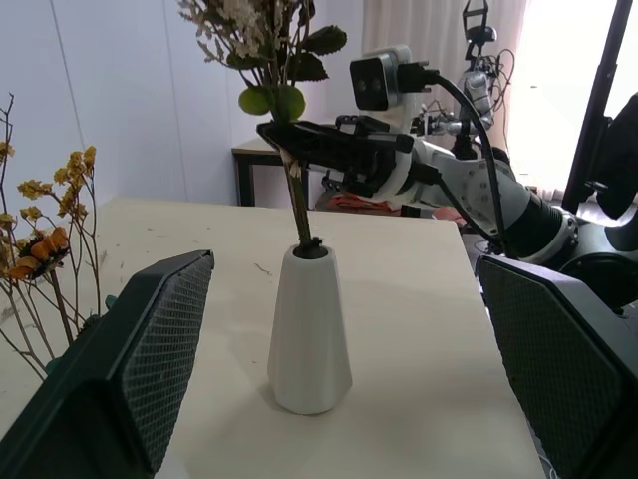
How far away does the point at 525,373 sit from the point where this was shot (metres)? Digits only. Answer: 0.081
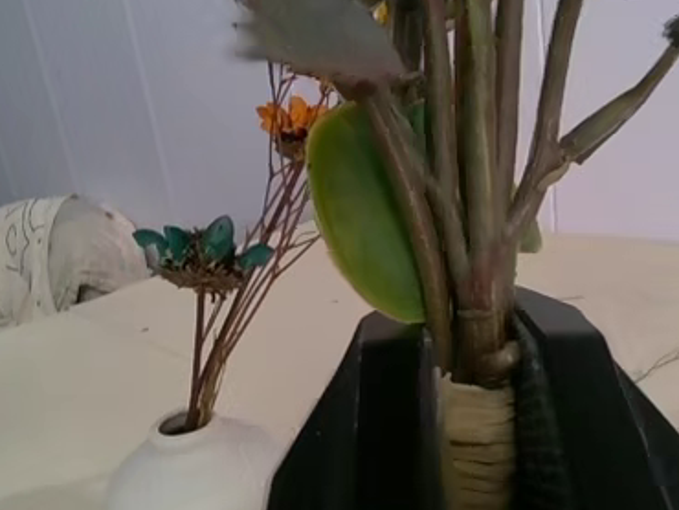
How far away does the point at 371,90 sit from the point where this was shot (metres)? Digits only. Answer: 0.079
